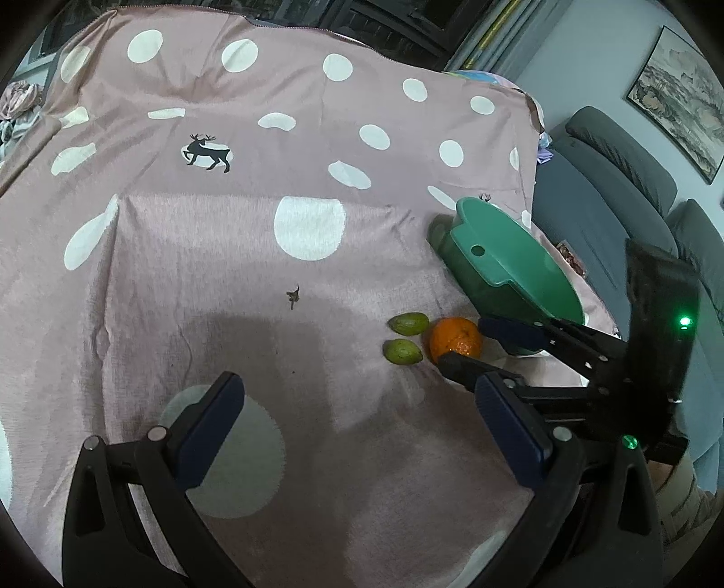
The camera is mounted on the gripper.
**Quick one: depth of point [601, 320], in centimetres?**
55.1 centimetres, roughly.

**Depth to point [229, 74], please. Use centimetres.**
It's 32.7 centimetres away.

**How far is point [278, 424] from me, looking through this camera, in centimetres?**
Looks like 13.5 centimetres.

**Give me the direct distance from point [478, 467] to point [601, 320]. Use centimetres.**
Around 70.3 centimetres.

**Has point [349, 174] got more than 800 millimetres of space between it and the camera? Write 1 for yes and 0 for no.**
0

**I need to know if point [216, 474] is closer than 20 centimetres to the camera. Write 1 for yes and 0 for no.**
1

